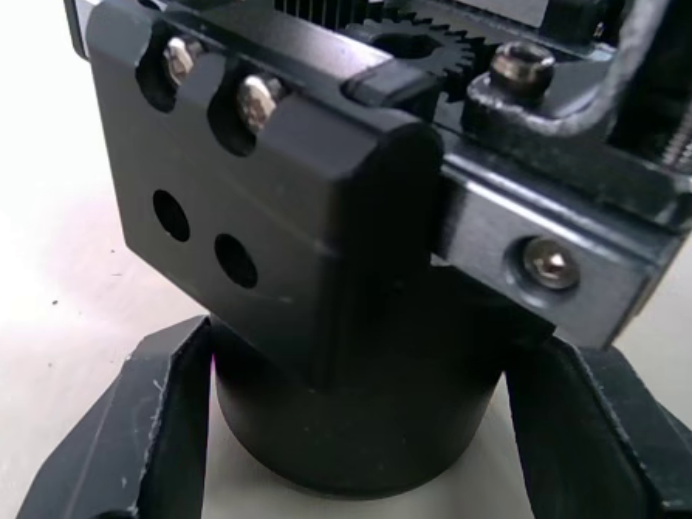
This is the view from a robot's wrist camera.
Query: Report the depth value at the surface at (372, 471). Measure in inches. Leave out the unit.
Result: 3.4
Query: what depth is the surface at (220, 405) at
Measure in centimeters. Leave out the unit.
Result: 9.6
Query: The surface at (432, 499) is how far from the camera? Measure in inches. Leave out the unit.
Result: 3.9
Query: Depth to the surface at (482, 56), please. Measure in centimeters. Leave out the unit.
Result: 7.1
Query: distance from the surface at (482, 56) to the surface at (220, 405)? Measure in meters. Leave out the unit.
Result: 0.063
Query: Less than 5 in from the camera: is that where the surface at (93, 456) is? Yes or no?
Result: yes
